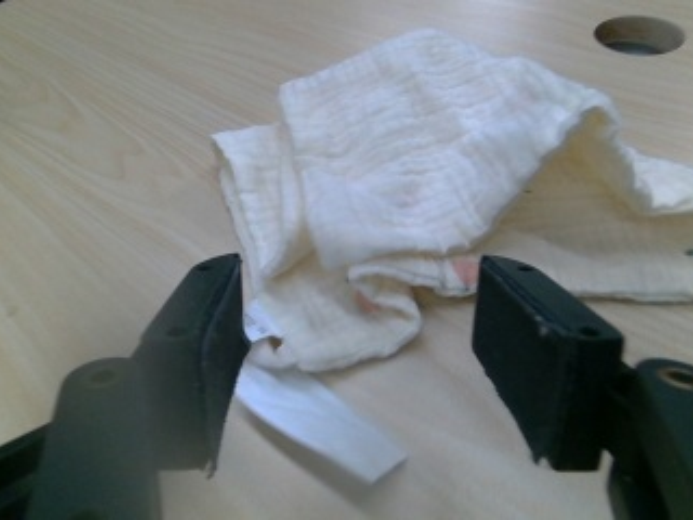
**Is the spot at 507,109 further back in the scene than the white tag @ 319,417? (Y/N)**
Y

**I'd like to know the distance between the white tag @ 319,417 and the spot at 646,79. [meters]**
I get 0.265m.

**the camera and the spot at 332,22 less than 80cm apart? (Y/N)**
Y

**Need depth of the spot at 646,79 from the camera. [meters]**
The camera is 0.278m from the spot at 646,79.

